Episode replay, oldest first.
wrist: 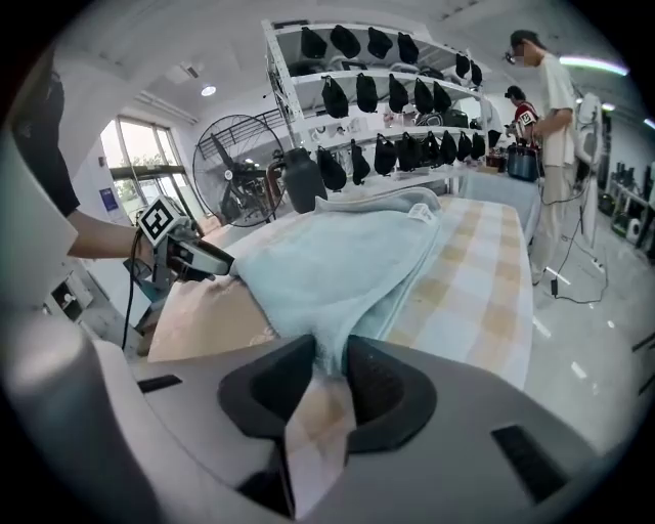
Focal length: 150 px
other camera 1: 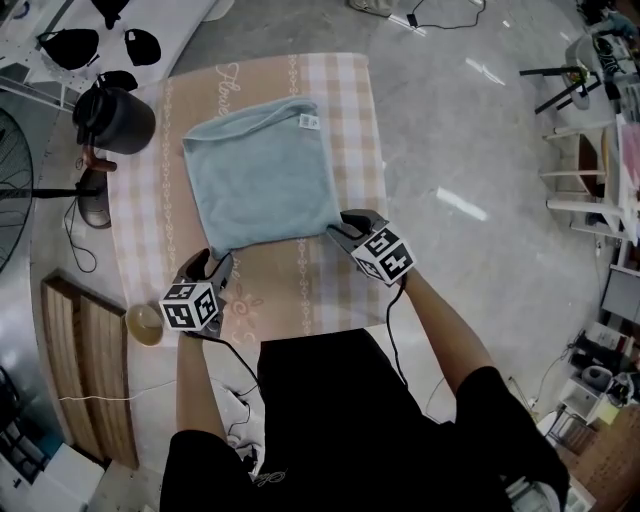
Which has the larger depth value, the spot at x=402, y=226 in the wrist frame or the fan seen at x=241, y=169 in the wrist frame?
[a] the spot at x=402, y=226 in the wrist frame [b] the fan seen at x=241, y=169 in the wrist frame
[b] the fan seen at x=241, y=169 in the wrist frame
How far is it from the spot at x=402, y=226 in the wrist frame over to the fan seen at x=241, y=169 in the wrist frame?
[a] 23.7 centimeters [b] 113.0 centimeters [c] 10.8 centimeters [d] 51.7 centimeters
[b] 113.0 centimeters
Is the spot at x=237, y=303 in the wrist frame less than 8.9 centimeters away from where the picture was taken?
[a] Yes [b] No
[b] No
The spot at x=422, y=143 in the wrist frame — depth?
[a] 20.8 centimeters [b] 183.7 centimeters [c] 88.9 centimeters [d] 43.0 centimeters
[c] 88.9 centimeters
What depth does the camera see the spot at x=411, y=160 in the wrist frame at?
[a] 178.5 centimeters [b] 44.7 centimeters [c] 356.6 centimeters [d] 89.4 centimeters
[d] 89.4 centimeters
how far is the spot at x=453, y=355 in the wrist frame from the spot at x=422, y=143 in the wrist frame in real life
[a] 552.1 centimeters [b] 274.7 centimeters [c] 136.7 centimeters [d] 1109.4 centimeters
[c] 136.7 centimeters
